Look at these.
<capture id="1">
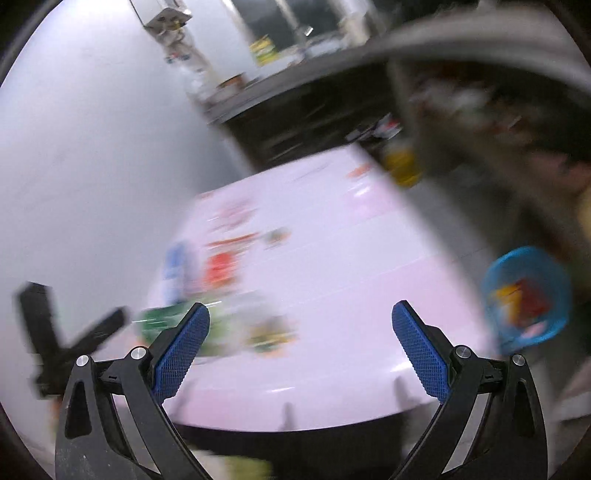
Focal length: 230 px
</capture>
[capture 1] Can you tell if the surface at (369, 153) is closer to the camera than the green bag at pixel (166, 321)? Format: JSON {"answer": false}
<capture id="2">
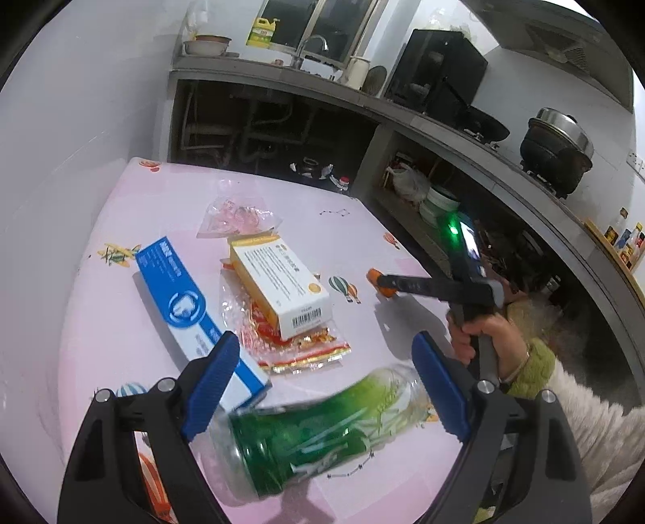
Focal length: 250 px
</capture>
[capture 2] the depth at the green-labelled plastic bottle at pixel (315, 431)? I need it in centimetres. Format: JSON {"answer_cm": 13.7}
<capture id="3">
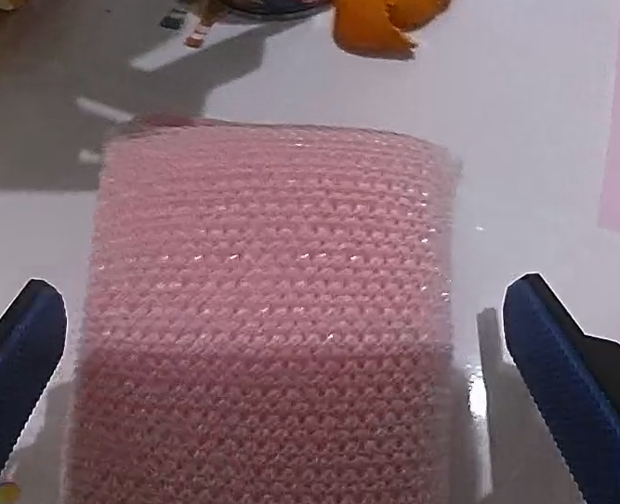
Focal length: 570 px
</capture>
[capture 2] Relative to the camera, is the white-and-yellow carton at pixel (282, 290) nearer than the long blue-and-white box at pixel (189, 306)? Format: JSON {"answer": false}
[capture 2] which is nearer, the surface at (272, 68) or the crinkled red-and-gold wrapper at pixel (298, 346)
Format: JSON {"answer": "crinkled red-and-gold wrapper at pixel (298, 346)"}
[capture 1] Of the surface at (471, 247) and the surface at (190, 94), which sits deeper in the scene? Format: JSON {"answer": "surface at (190, 94)"}
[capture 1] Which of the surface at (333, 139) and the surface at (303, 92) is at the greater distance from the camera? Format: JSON {"answer": "surface at (333, 139)"}
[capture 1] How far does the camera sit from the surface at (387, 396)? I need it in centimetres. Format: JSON {"answer_cm": 15.3}
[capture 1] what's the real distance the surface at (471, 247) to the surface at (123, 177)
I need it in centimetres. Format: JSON {"answer_cm": 119.6}
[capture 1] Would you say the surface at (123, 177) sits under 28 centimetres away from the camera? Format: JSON {"answer": false}
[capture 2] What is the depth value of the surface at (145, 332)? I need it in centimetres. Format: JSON {"answer_cm": 19.9}
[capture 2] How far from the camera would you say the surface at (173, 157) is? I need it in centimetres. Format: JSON {"answer_cm": 106.9}
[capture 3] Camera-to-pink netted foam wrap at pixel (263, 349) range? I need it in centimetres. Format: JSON {"answer_cm": 11.4}
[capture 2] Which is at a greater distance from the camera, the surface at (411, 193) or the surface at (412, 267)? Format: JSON {"answer": "surface at (411, 193)"}
